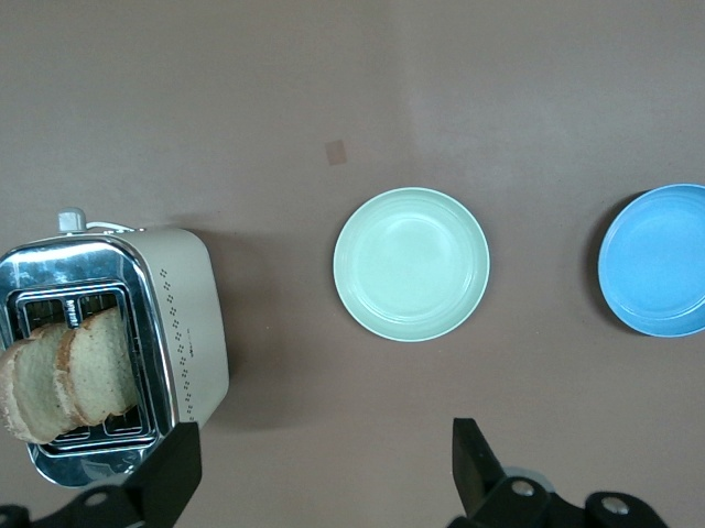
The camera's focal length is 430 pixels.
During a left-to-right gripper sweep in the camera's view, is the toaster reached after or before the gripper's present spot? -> before
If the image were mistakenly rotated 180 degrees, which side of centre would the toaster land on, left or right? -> right
